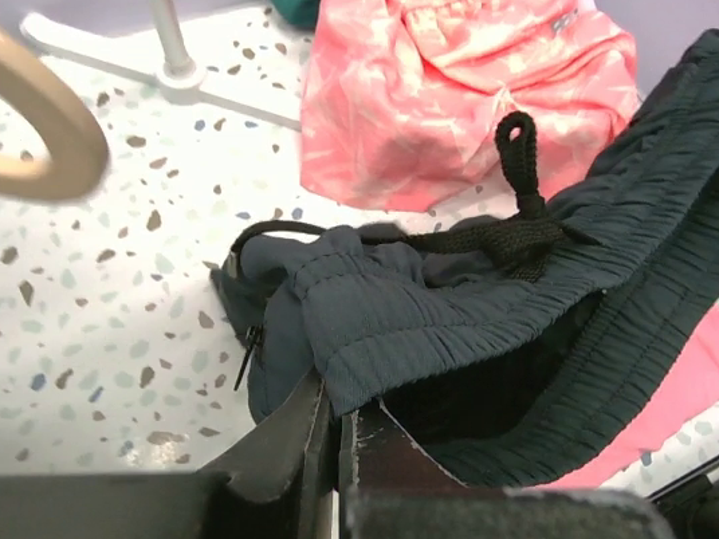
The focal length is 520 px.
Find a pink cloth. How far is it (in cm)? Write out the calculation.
Pixel: (431, 47)
Endpoints: (305, 85), (633, 85)
Apparent size = 633 - 305 = 328 px
Real size ~ 34.4 cm
Depth = focal length * real size / apparent size = 520 * 34.4 / 328 = 54.5 cm
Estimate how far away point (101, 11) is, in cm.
62.1
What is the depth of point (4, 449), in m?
0.454
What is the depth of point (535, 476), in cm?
17.6
